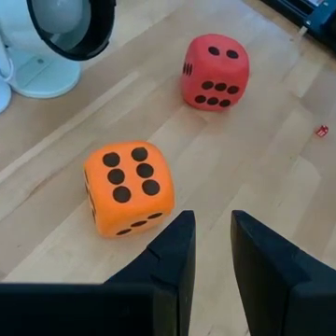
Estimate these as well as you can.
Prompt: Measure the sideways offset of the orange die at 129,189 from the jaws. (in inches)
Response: left: 2.5 in

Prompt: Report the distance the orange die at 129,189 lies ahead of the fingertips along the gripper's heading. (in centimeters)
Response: approximately 18.7 cm

